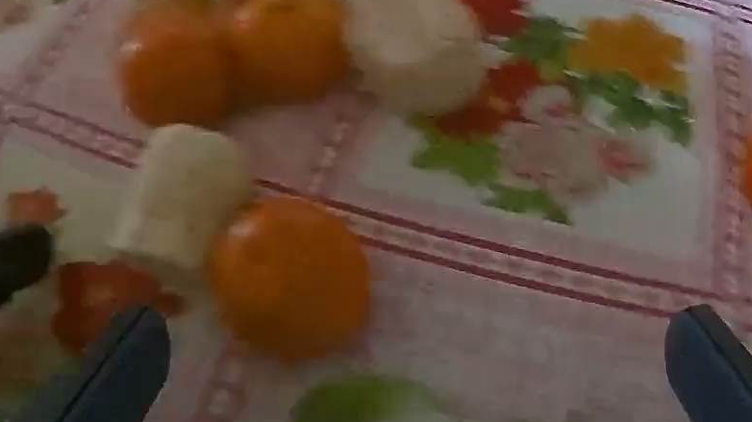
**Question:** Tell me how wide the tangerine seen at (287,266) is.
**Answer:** 3.8 cm

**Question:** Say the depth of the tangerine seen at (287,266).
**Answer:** 13.1 cm

